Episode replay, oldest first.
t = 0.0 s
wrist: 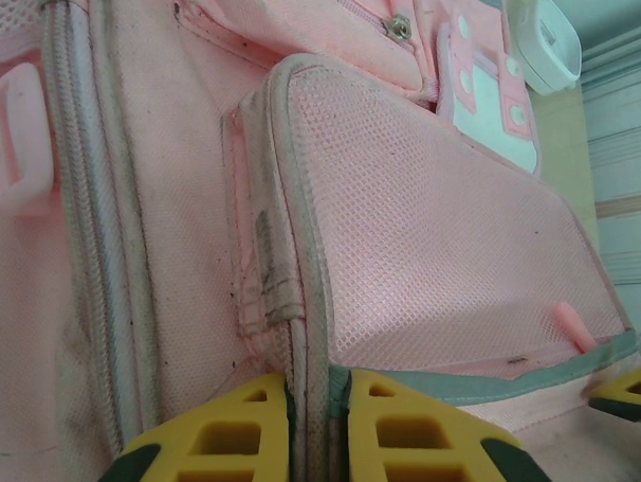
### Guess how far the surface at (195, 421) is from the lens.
70 millimetres

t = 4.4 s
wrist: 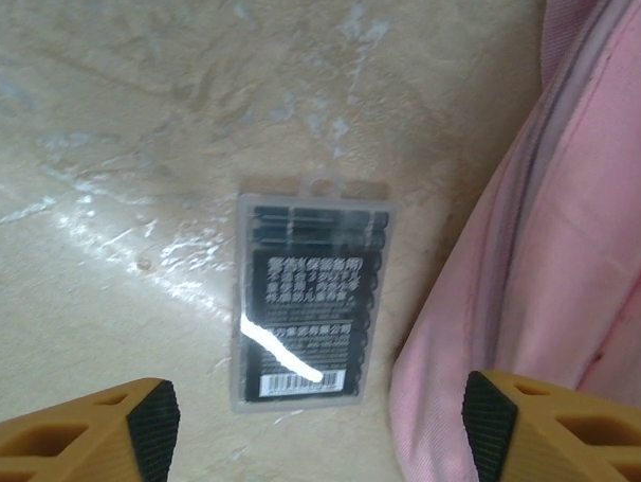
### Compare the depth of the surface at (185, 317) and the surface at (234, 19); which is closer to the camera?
The surface at (234, 19)

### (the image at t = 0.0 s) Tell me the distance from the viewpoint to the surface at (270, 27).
136 millimetres

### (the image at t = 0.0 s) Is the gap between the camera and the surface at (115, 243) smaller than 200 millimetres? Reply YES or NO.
YES

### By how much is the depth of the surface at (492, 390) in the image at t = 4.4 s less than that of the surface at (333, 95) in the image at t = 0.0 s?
38 millimetres

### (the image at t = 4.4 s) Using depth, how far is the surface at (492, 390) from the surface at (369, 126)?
96 millimetres

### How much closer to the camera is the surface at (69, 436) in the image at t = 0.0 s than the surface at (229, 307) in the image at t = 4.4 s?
55 millimetres

